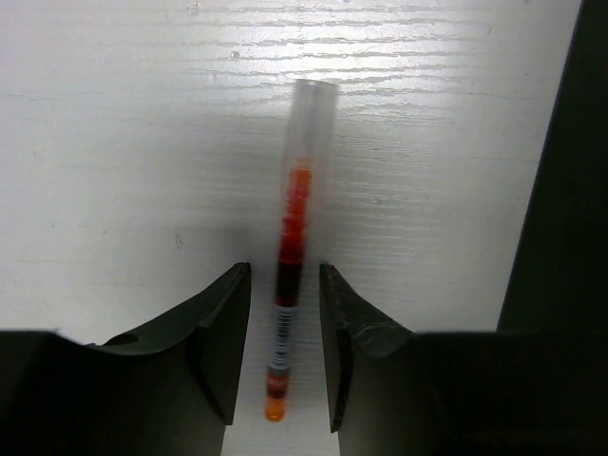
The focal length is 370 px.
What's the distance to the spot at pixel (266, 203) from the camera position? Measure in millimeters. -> 144 mm or so.
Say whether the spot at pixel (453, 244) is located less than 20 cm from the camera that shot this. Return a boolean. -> True
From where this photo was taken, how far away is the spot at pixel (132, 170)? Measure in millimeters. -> Depth: 141 mm.
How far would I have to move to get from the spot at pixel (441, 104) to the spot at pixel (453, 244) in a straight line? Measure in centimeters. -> The distance is about 5.4 cm.
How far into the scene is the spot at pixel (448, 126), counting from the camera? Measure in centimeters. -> Somewhere near 13.4 cm.
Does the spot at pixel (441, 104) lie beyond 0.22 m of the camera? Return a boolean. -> False
